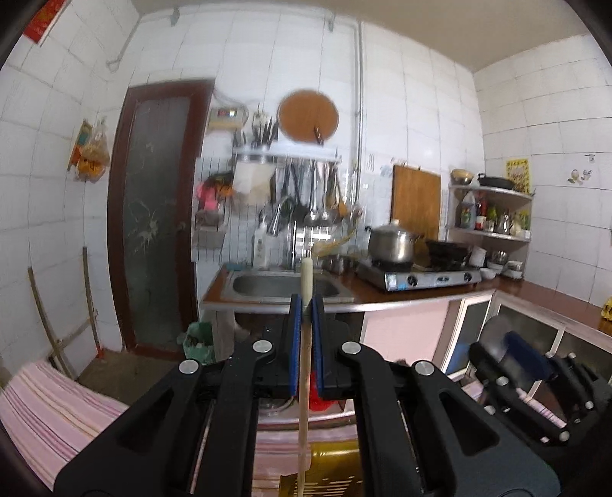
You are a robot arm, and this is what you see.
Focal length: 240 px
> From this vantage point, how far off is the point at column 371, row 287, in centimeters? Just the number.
106.9
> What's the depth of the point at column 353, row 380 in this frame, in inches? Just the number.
2.6
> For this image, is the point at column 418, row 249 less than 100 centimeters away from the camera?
no
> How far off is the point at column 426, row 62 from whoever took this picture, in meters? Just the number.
1.380
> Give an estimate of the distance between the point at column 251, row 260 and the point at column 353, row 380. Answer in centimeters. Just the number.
129.5
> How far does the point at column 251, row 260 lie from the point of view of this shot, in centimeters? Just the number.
131.9
